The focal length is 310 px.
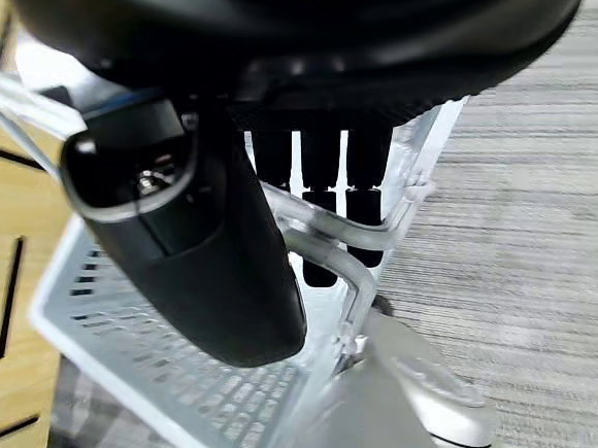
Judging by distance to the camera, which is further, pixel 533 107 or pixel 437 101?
pixel 533 107

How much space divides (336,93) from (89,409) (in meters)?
0.87

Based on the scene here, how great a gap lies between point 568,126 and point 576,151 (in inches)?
1.78

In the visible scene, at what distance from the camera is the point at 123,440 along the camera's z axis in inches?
25.00

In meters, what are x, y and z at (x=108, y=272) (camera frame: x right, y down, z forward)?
(-0.196, 0.050, 0.320)

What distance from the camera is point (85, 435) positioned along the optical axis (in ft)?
2.15

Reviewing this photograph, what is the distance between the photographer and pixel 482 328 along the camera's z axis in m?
0.51

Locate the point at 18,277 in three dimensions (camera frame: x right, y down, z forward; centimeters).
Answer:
(-45.8, 8.7, 50.4)

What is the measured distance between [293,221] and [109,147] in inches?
2.55

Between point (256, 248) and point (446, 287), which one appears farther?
point (446, 287)

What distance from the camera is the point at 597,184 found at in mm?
493

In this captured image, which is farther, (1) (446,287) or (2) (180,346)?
(1) (446,287)

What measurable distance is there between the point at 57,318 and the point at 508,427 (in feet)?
2.05

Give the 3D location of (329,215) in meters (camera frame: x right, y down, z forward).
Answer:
(0.011, -0.003, 0.113)

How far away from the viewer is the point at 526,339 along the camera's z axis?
19.26 inches

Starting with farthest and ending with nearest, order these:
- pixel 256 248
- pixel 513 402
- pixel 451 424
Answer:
pixel 513 402 > pixel 451 424 > pixel 256 248

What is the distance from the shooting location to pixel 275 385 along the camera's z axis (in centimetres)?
29.3

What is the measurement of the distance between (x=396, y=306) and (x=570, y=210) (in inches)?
12.34

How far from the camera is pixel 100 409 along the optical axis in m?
0.66

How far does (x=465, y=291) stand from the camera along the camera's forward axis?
1.700ft

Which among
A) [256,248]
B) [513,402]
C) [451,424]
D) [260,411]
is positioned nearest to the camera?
[256,248]

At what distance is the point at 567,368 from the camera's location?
18.56 inches

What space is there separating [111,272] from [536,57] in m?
0.36
